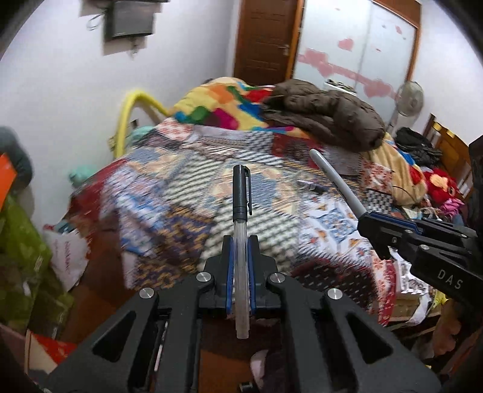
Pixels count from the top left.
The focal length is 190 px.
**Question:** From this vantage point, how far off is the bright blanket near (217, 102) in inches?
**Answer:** 31.2 inches.

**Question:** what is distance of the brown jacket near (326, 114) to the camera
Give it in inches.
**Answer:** 23.7 inches.

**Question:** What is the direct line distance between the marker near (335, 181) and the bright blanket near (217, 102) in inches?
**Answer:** 30.9 inches.

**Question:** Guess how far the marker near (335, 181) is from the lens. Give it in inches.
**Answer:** 6.3 inches.

